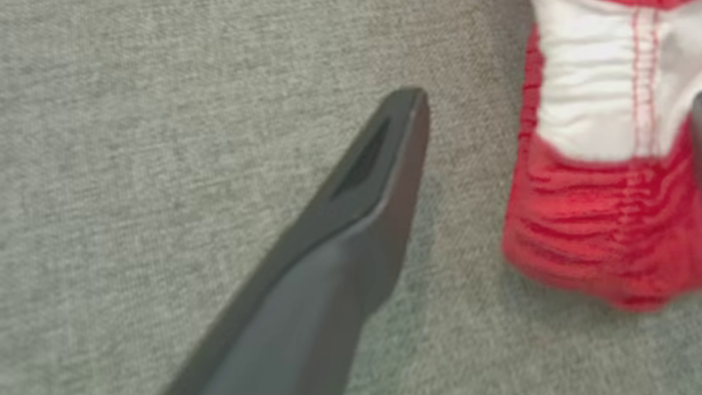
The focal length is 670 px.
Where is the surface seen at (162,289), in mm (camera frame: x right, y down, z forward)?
(-29, 14, 123)

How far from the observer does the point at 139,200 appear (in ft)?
0.421

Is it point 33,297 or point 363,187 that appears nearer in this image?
point 363,187

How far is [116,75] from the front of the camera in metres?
0.137

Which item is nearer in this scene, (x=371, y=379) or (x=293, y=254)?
(x=293, y=254)

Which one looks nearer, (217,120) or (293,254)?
(293,254)

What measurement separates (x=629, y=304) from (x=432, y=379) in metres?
0.035

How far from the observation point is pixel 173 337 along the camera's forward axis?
0.393 feet

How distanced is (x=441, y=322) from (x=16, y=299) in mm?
67

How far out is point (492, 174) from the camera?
0.126 m

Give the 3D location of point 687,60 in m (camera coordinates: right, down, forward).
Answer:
(0.052, -0.020, 0.093)

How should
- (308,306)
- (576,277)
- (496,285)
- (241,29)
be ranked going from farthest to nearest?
(241,29)
(496,285)
(576,277)
(308,306)

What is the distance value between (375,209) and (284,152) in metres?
0.049

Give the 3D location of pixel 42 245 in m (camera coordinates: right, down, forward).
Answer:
(-0.048, 0.007, 0.126)

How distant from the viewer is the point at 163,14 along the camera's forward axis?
143 mm

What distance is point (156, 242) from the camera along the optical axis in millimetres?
125

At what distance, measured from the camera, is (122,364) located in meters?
0.119

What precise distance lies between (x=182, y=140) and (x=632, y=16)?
8.4cm

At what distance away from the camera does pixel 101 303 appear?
122 mm

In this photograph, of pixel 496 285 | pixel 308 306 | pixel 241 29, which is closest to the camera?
pixel 308 306

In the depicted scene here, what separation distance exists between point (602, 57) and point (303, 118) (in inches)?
2.47

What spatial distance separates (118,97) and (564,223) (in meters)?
0.086

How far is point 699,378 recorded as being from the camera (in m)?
0.113
